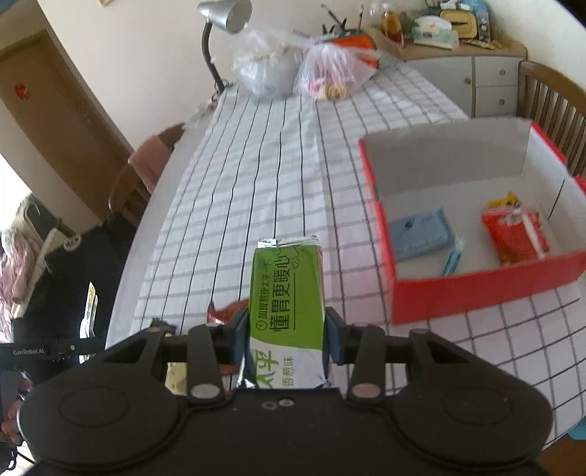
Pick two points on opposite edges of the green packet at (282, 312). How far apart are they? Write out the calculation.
True size ≈ 3.6 cm
Edges: (249, 313), (325, 312)
Size in pixels = √((325 - 249)² + (313 - 312)²) = 76 px
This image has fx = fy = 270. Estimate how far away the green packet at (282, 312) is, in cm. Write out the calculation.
Distance = focal length · true size / size in pixels = 270 · 3.6 / 76 = 12.8 cm
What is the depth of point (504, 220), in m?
0.261
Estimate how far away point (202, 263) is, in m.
0.437
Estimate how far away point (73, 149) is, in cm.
171.2
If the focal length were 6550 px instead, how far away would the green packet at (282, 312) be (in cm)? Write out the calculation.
Distance = focal length · true size / size in pixels = 6550 · 3.6 / 76 = 310.3 cm
